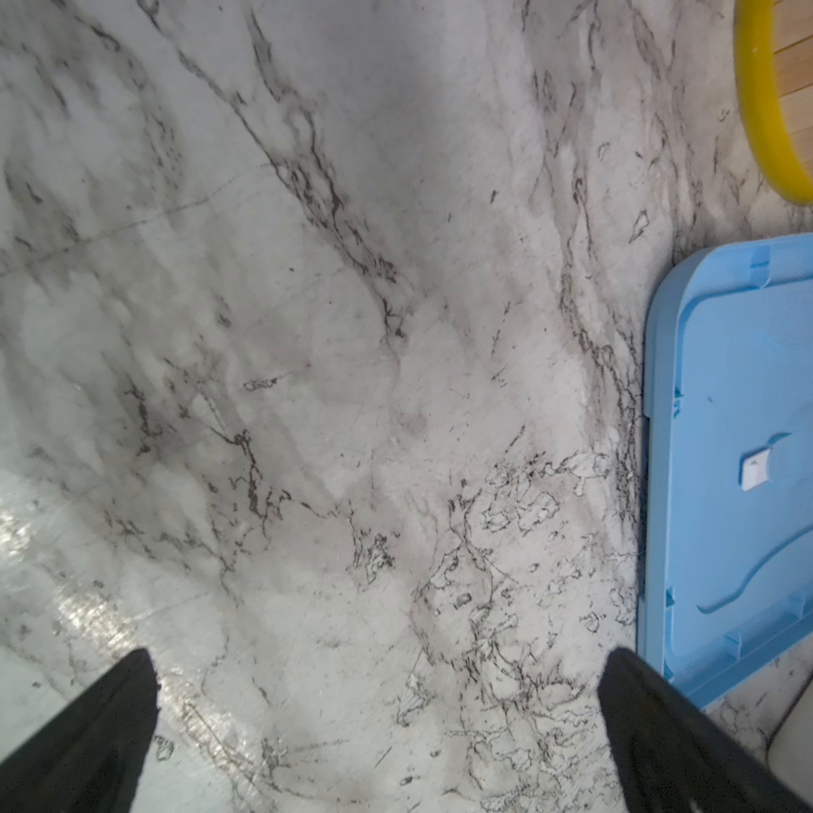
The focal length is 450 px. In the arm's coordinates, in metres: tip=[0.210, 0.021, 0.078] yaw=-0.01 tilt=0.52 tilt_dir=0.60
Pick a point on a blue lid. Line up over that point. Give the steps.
Blue lid: pixel (806, 331)
Going straight down, the gripper lands at: (281, 534)
Offset right in the image ≈ 0.319 m
Offset up in the image ≈ 0.066 m
Image right, in the arm's axes = (cos(yaw), sin(yaw)) = (cos(-0.01), sin(-0.01)) = (1.000, -0.010)
Image up, in the arm's axes = (-sin(yaw), cos(yaw)) = (0.010, 1.000)
Move = offset right × image right + offset up × image up = 0.319 × (1.000, -0.010) + 0.066 × (0.010, 1.000) = (0.320, 0.063) m
Target = tip + move = (0.210, 0.021) + (0.320, 0.063) = (0.530, 0.084) m
Distance to move = √(0.320² + 0.063²) = 0.326 m
Lined up before the move (within 0.02 m)? 0.326 ≥ 0.02, so no
